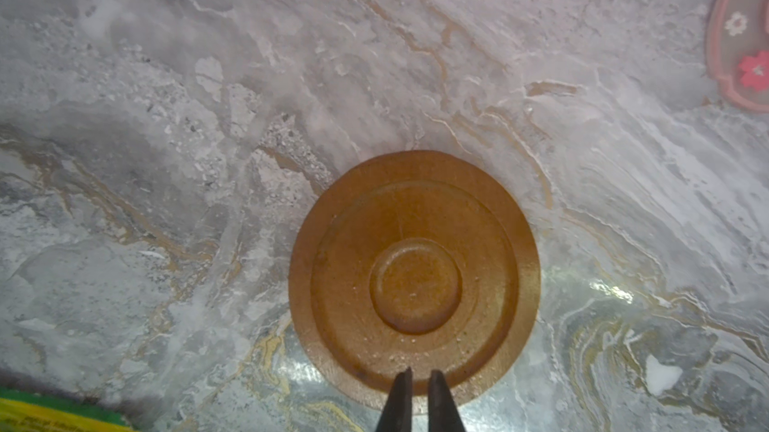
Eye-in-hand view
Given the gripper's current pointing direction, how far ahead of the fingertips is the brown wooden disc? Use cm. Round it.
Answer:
5
